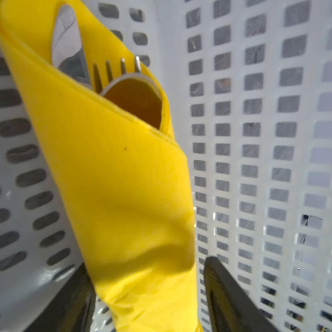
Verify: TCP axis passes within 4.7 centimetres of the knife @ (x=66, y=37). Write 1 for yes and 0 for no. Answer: 0
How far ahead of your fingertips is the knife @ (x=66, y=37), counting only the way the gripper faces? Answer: 12 millimetres.
